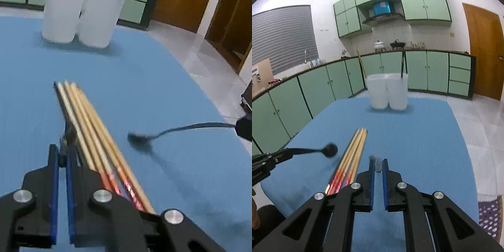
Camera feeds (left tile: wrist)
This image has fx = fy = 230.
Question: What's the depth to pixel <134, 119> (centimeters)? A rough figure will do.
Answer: 32 cm

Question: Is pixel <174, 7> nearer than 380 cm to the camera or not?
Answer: yes

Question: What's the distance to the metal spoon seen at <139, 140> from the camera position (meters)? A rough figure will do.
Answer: 0.29 m

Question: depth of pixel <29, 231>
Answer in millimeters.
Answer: 67 mm

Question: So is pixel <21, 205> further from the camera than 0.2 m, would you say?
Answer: no

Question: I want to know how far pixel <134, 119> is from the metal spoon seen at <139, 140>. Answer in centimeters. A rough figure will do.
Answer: 4 cm

